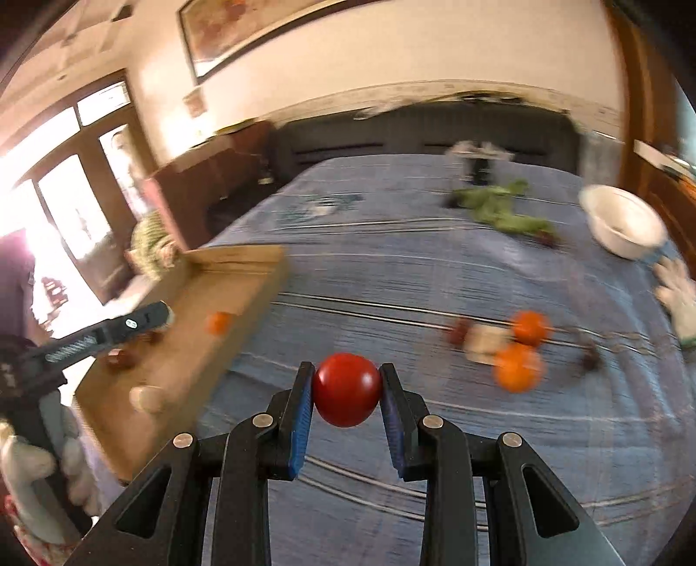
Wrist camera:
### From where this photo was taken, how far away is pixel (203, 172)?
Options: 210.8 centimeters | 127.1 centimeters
127.1 centimeters

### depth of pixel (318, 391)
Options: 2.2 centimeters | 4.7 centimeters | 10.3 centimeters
10.3 centimeters

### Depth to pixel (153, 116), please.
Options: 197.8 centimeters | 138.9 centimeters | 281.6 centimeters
197.8 centimeters

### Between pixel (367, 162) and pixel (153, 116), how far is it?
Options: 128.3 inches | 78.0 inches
128.3 inches

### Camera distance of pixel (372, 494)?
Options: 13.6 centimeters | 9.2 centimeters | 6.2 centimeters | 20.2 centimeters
13.6 centimeters

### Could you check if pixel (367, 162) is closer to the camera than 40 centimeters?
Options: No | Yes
No

